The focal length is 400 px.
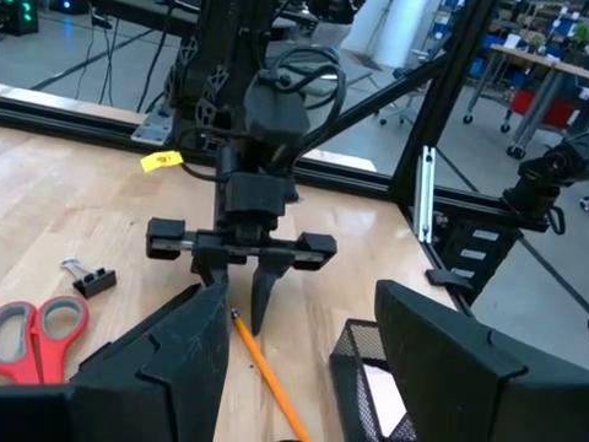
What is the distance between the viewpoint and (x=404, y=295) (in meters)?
0.095

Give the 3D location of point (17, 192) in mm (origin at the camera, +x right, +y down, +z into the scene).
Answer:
(-323, -34, 437)

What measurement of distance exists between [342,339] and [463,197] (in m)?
0.490

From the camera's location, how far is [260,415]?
0.290m

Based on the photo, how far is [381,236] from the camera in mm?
575

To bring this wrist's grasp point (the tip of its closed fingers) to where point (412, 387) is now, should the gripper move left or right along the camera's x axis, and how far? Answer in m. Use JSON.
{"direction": "right", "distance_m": 0.024}

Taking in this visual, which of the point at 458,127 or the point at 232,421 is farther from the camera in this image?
the point at 458,127

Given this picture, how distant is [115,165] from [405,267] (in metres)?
0.422

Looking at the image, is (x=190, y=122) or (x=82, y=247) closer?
(x=82, y=247)

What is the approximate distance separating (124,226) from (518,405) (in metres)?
0.441

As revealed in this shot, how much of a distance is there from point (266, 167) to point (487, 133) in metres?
5.262

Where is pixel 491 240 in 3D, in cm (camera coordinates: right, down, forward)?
(34.1, 3.3, 71.8)

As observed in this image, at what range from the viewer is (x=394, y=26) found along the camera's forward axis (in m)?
5.142

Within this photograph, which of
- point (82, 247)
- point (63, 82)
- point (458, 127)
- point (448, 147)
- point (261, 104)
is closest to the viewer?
point (261, 104)

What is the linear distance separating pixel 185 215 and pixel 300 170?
236 millimetres

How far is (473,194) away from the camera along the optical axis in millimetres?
745

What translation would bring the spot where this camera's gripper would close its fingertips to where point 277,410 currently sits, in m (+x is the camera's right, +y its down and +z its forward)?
(-0.014, 0.123, 0.188)

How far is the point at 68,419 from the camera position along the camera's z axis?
0.034 m

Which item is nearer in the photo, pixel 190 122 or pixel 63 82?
pixel 190 122

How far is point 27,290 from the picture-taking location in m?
0.324

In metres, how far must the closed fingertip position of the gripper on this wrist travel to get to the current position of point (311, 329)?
0.283

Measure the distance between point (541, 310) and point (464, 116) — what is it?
3.752 metres

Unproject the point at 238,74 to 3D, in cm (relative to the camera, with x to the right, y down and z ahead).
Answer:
(-6.0, -15.6, 42.0)

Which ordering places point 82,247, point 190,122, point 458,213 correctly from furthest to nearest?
point 458,213
point 190,122
point 82,247

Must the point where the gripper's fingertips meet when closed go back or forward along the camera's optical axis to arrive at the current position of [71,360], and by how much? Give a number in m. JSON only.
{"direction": "forward", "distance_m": 0.173}

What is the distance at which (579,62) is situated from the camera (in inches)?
160.67

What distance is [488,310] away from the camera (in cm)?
200.6
